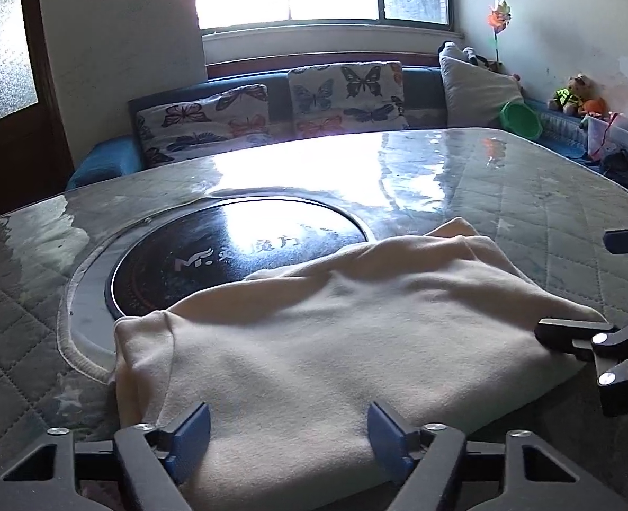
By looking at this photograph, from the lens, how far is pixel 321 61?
7.438 feet

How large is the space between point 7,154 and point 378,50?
2.531 m

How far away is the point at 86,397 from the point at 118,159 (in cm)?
130.7

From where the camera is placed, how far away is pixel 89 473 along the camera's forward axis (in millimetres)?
75

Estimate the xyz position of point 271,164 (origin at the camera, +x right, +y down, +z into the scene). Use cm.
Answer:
(-5.9, -13.2, 55.6)

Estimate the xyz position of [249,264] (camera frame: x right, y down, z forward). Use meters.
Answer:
(-0.053, 0.007, 0.323)

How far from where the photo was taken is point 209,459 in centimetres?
13.6

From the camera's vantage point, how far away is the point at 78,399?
19.5 cm

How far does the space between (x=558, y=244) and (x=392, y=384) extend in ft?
0.875

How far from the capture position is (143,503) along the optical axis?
0.058 metres

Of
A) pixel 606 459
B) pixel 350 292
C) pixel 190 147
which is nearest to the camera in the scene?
pixel 606 459

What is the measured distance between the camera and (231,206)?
1.416 ft

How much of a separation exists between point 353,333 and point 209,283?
0.141 metres

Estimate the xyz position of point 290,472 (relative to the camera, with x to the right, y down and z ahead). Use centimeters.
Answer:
(-0.8, 8.2, 13.3)

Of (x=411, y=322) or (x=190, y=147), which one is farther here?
(x=190, y=147)

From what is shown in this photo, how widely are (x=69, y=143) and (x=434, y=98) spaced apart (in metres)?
2.004

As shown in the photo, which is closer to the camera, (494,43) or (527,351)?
(527,351)

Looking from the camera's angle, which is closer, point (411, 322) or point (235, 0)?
point (411, 322)

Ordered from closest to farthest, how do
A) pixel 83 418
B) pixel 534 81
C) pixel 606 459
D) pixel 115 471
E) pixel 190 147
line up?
pixel 115 471 < pixel 606 459 < pixel 83 418 < pixel 190 147 < pixel 534 81

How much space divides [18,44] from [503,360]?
2608mm

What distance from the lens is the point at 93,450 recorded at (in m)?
0.078

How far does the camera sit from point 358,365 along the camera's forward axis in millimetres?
186

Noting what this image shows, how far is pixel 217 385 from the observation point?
174mm
